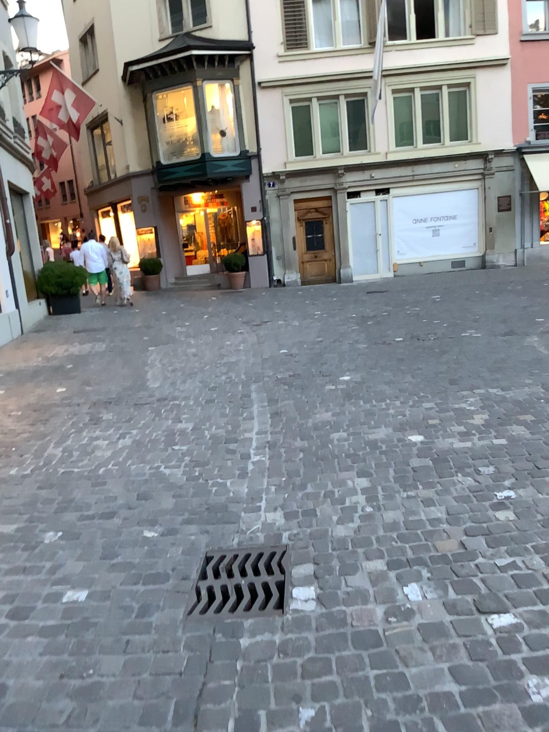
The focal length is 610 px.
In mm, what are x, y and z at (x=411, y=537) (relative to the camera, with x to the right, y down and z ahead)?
(595, 771, 2621)

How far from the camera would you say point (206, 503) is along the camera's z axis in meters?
3.21

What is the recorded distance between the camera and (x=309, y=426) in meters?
4.29

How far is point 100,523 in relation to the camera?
3.02 metres

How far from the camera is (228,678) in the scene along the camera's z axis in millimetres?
1890

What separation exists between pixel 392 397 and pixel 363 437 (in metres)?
0.86

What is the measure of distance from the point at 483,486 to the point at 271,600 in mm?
1292

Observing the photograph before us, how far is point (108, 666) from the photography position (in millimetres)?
1979

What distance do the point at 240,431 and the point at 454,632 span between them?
2497 millimetres

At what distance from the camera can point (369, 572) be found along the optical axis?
240cm

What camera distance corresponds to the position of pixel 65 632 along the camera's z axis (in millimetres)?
2170

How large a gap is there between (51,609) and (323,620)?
103cm

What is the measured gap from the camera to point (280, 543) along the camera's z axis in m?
2.75

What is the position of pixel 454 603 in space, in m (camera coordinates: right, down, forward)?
(0.63, 0.85, 2.12)

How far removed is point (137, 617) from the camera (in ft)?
7.35

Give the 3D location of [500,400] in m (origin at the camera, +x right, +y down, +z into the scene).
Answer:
(1.59, 0.30, 4.28)

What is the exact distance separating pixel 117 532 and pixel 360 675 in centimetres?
149
